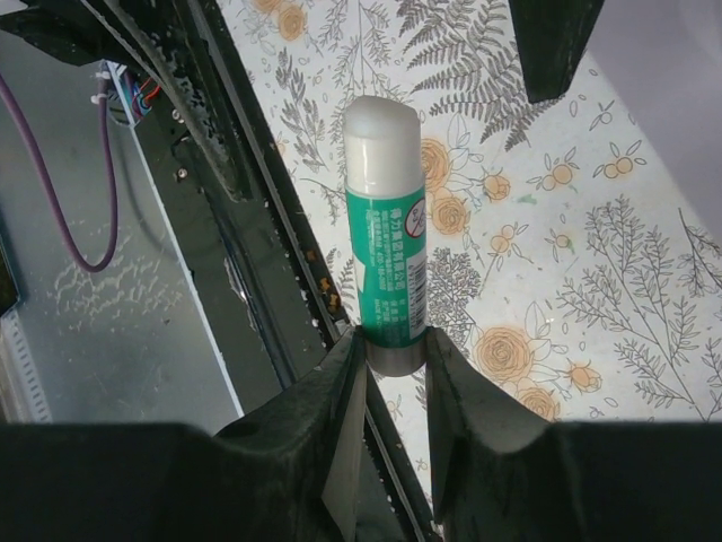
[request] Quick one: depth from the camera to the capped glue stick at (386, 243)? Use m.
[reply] 0.116 m
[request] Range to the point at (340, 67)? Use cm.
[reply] 39.0 cm
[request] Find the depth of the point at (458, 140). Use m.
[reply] 0.342 m
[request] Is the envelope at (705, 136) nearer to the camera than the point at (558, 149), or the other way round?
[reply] The envelope at (705, 136)
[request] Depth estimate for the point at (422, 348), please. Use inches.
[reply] 5.5 in
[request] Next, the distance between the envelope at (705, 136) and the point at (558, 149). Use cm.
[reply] 8.1 cm
